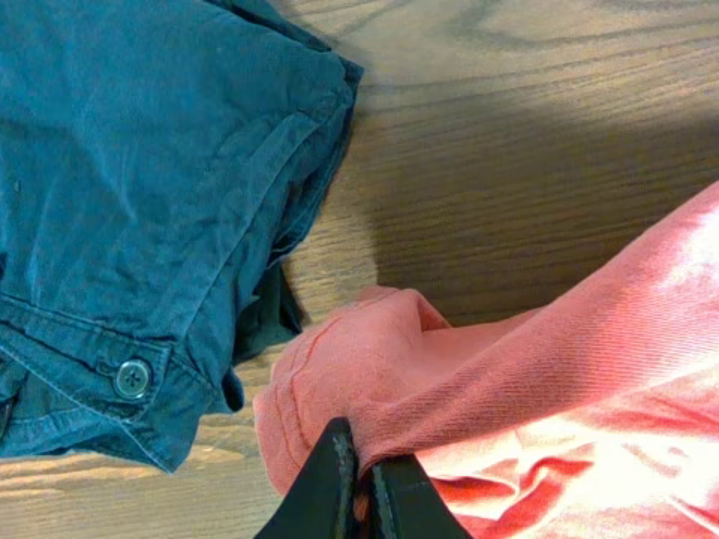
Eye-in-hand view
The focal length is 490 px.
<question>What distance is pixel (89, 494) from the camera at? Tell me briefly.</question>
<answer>Maybe 329 mm.</answer>
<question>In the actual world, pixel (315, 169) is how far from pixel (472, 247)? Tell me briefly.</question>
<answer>That's roughly 109 mm.</answer>
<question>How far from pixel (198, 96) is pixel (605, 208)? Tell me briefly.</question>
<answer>roughly 242 mm</answer>
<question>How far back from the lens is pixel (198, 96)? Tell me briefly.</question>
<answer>Pixel (198, 96) sits about 244 mm away.</answer>
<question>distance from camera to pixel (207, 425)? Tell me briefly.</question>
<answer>That's 321 mm.</answer>
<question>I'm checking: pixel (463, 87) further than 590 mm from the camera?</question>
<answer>no</answer>
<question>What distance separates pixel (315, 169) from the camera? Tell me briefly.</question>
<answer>Close to 279 mm.</answer>
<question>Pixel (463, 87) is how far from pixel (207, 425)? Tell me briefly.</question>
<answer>I get 282 mm.</answer>
